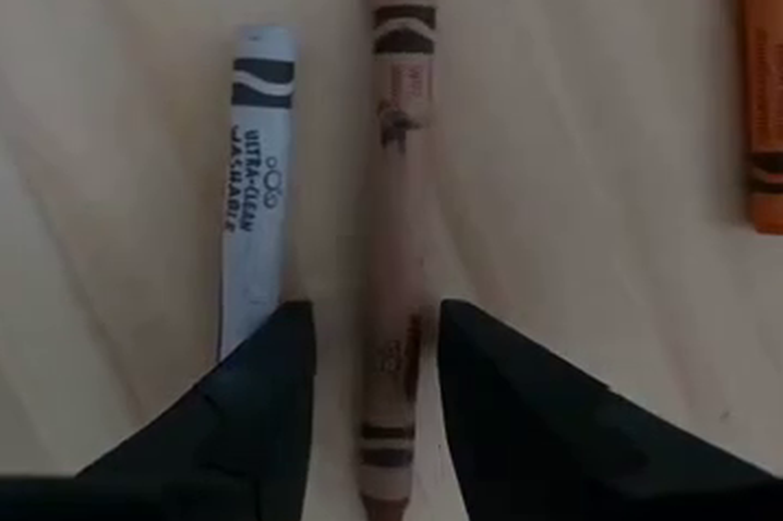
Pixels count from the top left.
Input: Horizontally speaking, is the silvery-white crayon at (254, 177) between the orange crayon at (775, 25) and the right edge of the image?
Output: no
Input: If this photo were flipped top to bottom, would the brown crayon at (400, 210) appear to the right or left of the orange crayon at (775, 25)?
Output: left
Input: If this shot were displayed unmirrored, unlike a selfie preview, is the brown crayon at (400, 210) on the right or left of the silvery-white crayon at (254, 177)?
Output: right
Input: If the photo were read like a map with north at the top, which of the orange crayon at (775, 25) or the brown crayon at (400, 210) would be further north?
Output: the orange crayon
